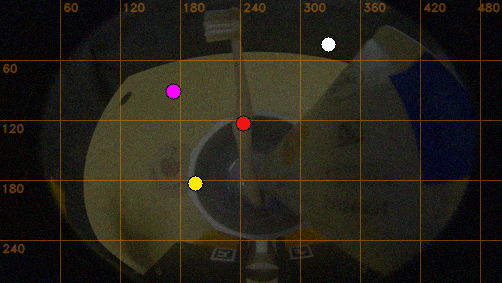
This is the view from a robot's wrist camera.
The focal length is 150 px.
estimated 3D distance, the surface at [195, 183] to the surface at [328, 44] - 43.0 centimetres
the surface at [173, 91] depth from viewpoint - 27.2 centimetres
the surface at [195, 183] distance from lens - 7.8 centimetres
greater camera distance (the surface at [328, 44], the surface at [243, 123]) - the surface at [328, 44]
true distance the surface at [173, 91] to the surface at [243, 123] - 27.3 centimetres
